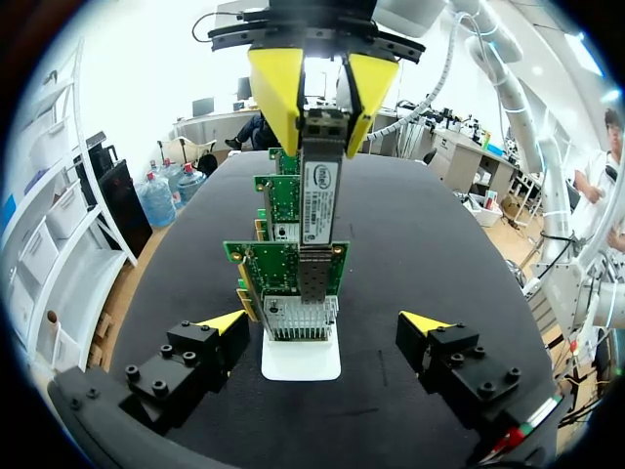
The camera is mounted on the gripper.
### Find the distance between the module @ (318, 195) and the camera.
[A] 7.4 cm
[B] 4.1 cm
A

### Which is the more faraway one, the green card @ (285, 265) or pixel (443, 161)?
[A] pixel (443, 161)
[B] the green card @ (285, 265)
A

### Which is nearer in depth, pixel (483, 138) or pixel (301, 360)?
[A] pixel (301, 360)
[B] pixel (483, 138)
A

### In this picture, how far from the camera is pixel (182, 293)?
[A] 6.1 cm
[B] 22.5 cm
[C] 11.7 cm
B

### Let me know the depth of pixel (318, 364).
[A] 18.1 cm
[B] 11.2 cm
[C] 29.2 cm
A

